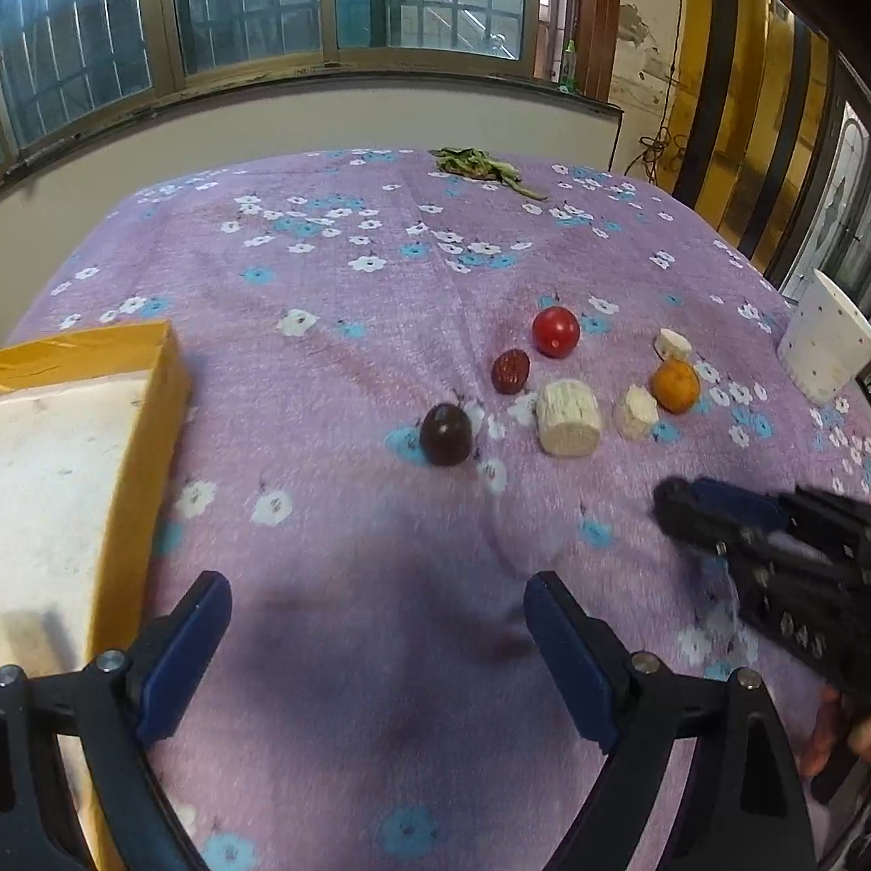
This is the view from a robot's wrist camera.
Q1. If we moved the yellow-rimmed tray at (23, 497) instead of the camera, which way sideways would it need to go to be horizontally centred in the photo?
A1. Right.

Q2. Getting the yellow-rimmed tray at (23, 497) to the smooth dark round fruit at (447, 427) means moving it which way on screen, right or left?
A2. Right.

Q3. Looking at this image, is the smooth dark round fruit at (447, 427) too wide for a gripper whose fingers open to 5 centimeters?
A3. No.

